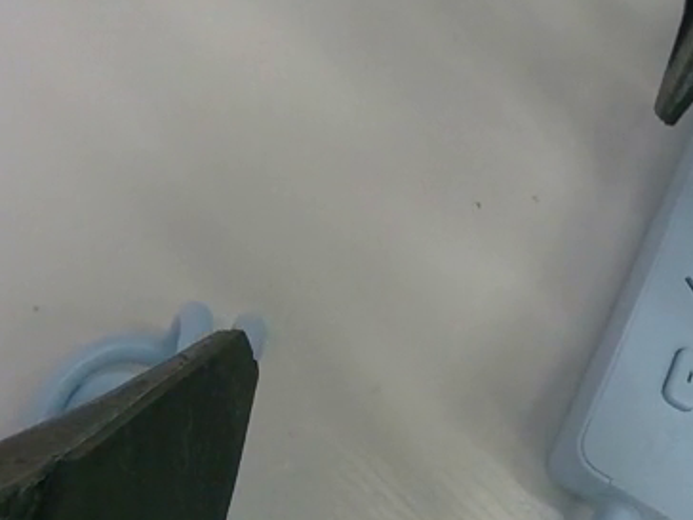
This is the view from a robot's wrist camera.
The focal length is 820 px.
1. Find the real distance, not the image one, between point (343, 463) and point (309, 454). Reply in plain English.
The 3D distance between point (343, 463) and point (309, 454) comes to 0.9 centimeters.
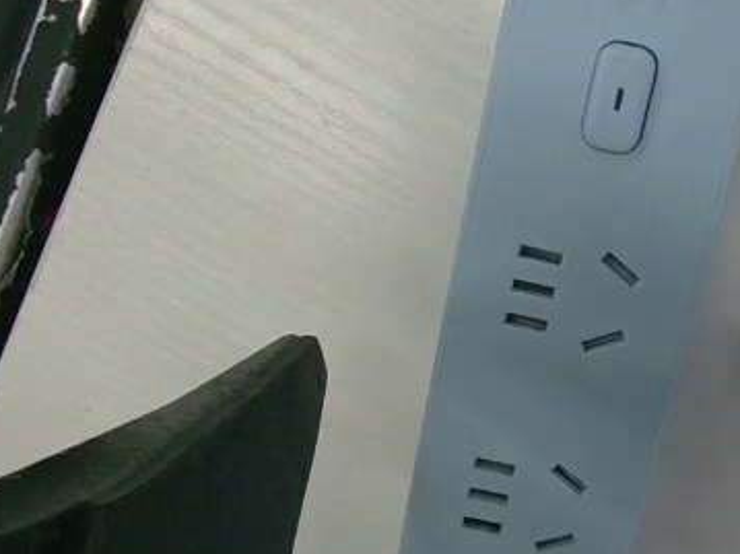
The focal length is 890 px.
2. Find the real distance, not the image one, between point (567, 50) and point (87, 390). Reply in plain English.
The 3D distance between point (567, 50) and point (87, 390) comes to 13.4 centimeters.
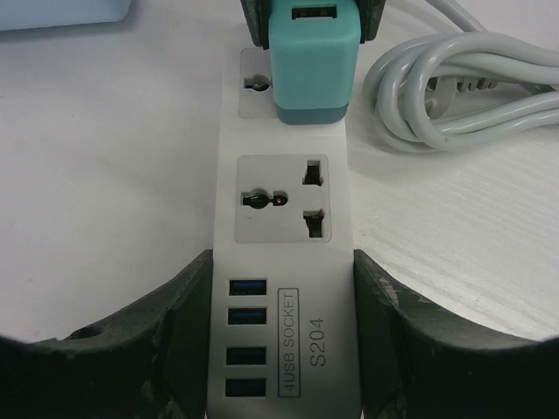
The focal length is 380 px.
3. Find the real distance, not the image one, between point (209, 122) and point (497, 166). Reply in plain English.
The 3D distance between point (209, 122) and point (497, 166) comes to 13.6 centimeters.
